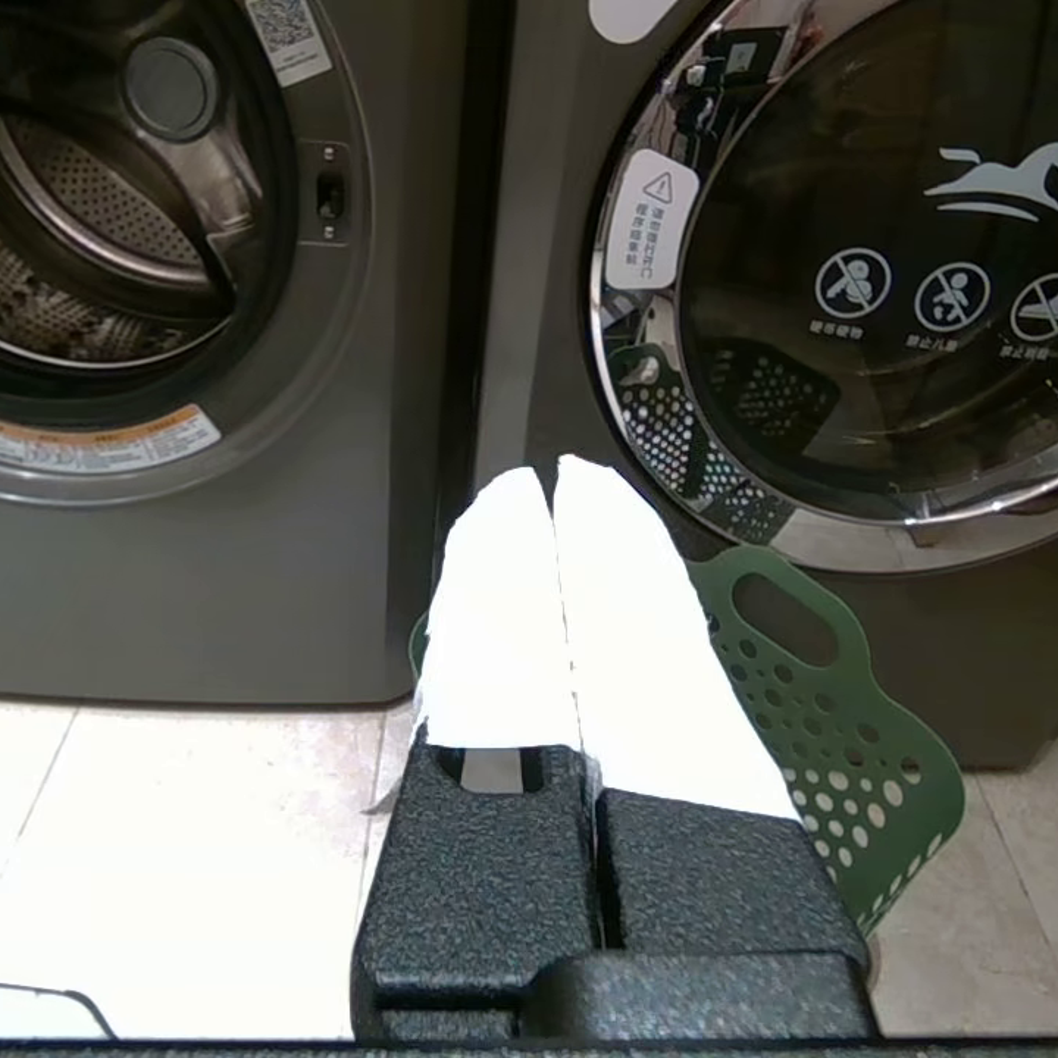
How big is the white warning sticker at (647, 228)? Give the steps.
Actual size: about 9.3 cm
Endpoints: (632, 288), (666, 157)
Size in the image = sqrt((666 - 632)^2 + (288 - 157)^2) = 135 px
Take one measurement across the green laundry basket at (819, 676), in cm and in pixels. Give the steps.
Actual size: about 27.1 cm
Endpoints: (754, 547), (918, 869)
Size in the image = sqrt((918 - 754)^2 + (869 - 547)^2) = 361 px
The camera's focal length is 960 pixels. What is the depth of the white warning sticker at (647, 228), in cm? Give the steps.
Distance from the camera = focal length * actual size / size in the image = 960 * 9.3 / 135 = 66.1 cm
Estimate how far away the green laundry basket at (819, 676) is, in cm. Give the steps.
Distance from the camera = focal length * actual size / size in the image = 960 * 27.1 / 361 = 72.1 cm
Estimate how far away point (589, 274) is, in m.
0.719
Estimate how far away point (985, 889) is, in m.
0.973
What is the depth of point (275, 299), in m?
0.796
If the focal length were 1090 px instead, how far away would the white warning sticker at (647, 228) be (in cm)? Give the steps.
Distance from the camera = focal length * actual size / size in the image = 1090 * 9.3 / 135 = 75.1 cm
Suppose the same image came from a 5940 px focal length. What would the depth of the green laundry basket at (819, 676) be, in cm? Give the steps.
Distance from the camera = focal length * actual size / size in the image = 5940 * 27.1 / 361 = 445.9 cm
